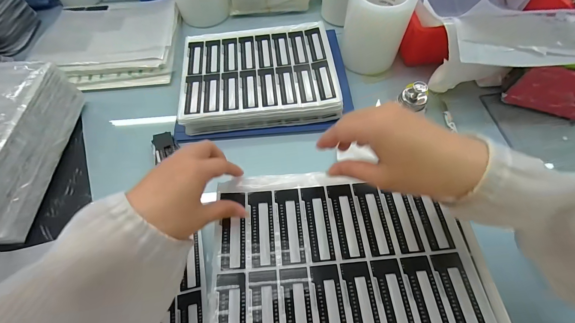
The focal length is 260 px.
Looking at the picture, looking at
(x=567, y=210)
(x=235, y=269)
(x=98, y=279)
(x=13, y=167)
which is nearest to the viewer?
(x=567, y=210)

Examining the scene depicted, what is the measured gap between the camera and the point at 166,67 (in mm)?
509

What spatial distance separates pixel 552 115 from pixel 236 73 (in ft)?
1.80

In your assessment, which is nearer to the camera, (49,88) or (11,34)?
(49,88)

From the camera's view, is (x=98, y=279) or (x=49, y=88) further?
(x=49, y=88)

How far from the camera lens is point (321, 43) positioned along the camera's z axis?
486mm

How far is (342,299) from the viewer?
0.26m

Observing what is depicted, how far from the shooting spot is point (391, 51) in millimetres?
489

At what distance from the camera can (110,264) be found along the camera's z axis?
0.643ft

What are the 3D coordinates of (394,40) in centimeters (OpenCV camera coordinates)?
(19.3, -22.0, 47.1)

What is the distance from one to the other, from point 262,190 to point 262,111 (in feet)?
0.51

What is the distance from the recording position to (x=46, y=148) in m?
0.40

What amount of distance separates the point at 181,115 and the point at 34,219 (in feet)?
0.83

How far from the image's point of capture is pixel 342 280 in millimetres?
270

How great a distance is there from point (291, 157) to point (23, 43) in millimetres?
640

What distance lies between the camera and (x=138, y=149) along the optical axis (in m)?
0.59

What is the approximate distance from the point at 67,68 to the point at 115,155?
17.7cm

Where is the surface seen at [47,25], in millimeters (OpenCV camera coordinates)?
(-541, -308, 587)

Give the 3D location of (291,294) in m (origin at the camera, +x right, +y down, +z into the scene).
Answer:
(0.005, 0.136, 0.265)

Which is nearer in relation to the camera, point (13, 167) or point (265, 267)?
point (265, 267)

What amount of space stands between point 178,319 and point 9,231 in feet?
0.83

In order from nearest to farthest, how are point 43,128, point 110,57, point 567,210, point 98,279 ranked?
1. point 567,210
2. point 98,279
3. point 43,128
4. point 110,57

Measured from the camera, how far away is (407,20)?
445 millimetres
